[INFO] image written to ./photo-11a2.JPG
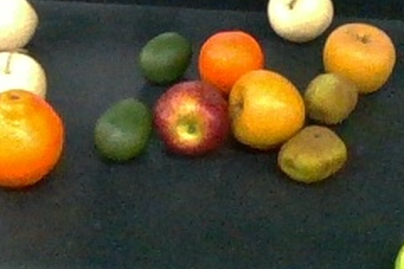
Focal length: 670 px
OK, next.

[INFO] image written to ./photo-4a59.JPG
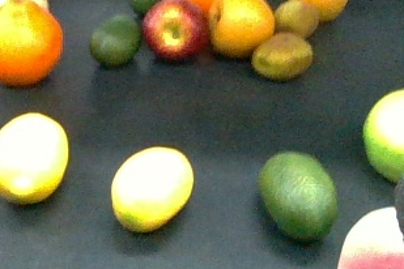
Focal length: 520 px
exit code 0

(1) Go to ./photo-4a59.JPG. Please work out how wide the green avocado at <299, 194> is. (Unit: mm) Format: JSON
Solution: {"value_mm": 73}
